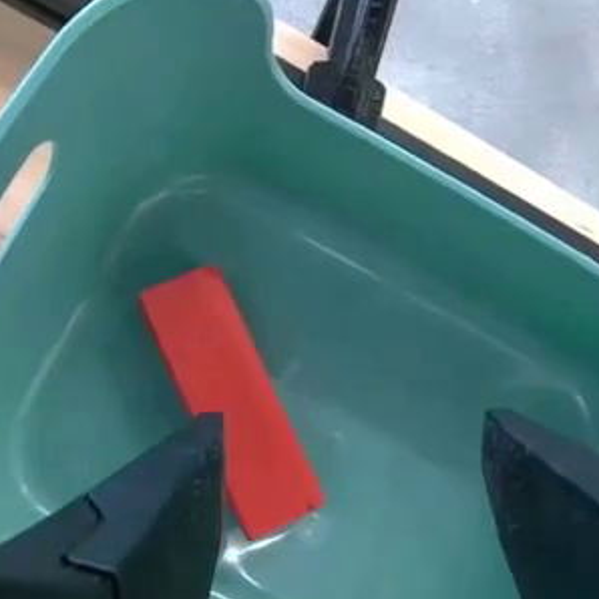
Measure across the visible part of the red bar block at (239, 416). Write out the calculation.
Physical size ≈ 7.8 cm
Edge pixels: (175, 278), (288, 522)
Size in pixels = √((288 − 175)² + (522 − 278)²) = 269 px
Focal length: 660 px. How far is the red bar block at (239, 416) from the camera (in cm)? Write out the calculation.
Distance = focal length × physical size ÷ size in pixels = 660 × 7.8 ÷ 269 = 19.1 cm
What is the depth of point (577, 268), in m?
0.179
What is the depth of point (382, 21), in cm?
18.6
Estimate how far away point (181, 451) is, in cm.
8.9
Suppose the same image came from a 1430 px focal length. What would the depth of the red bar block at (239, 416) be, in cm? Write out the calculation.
Distance = focal length × physical size ÷ size in pixels = 1430 × 7.8 ÷ 269 = 41.5 cm
